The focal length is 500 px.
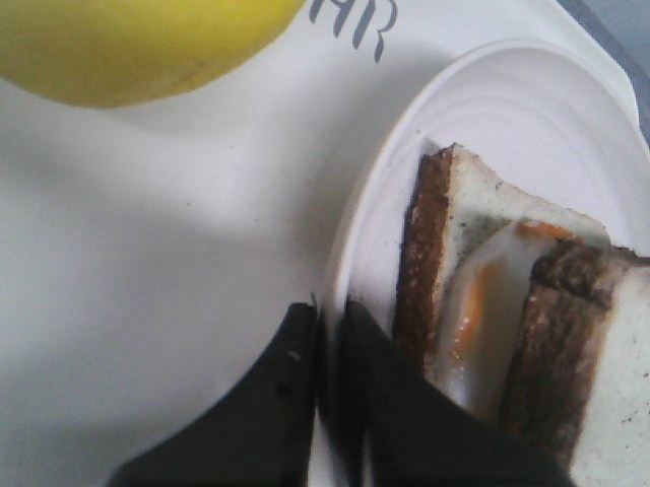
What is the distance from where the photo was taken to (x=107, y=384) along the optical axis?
0.131 m

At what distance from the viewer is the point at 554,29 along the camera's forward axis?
0.295m

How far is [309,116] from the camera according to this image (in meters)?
0.183

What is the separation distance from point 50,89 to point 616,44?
1.404ft

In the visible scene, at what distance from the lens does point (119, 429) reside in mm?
132

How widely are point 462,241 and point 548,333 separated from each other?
35mm

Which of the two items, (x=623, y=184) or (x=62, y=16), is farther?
(x=623, y=184)

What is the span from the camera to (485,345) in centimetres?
14.0

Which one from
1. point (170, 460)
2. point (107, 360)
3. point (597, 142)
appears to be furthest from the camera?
point (597, 142)

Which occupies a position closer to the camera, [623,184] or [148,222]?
[148,222]

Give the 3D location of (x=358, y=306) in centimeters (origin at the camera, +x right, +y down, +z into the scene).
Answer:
(0.8, 2.0, 11.6)

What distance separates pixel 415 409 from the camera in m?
0.074

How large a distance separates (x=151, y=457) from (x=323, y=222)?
5.03 inches

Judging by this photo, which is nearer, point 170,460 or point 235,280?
point 170,460

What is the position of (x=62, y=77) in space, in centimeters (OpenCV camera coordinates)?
(-5.2, -2.8, 10.0)

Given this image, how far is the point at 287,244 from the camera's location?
173 mm

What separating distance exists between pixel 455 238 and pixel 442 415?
0.083 m

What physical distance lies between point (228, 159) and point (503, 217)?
8.9cm

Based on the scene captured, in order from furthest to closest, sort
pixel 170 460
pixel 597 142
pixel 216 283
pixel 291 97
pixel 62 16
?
pixel 597 142, pixel 291 97, pixel 216 283, pixel 62 16, pixel 170 460

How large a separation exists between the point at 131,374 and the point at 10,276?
40 mm

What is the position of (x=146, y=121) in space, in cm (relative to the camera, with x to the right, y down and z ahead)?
(-5.1, -2.8, 14.2)

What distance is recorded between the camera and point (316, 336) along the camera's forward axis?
111mm

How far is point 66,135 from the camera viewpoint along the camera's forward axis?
12.8cm
